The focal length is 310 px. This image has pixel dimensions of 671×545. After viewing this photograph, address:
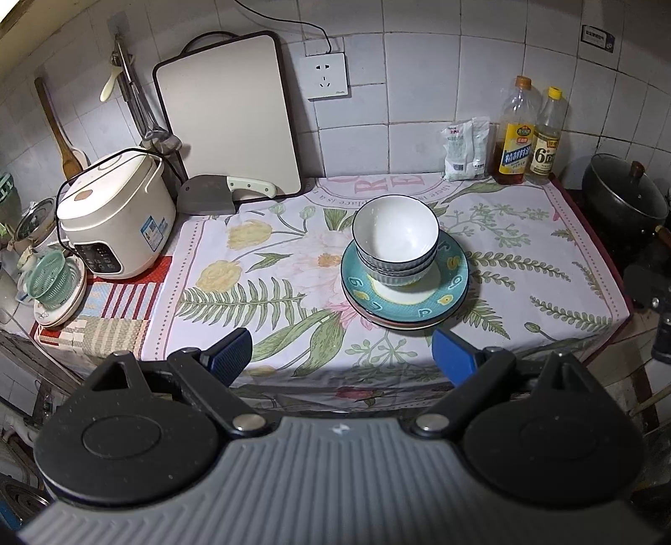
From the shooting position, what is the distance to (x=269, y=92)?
20.80 inches

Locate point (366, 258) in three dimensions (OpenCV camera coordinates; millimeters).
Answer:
(37, -2, 413)

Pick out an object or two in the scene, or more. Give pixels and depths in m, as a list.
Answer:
- white packet [466,149]: 0.611 m
- rice cooker [115,214]: 0.465 m
- plates [451,289]: 0.449 m
- floral cloth [260,268]: 0.562 m
- bowls [396,241]: 0.421 m
- counter [587,260]: 0.483 m

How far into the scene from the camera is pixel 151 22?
1.299 feet

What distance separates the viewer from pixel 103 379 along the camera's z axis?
0.072 metres

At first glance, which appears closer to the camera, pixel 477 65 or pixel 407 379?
pixel 407 379

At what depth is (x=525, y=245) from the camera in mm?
530

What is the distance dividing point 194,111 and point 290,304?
43.7cm

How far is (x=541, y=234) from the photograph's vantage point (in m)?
0.543

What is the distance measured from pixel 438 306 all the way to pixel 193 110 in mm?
589

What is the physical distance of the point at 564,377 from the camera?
74 millimetres

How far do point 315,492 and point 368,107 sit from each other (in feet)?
2.147

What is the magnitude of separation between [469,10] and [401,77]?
206 millimetres

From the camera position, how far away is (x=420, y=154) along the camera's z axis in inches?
26.49

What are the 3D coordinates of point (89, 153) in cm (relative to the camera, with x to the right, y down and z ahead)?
(-66.0, -28.3, 60.0)

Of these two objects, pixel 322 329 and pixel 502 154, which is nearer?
pixel 322 329

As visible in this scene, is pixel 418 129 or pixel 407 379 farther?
pixel 418 129

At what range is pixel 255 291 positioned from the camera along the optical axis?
0.530 m
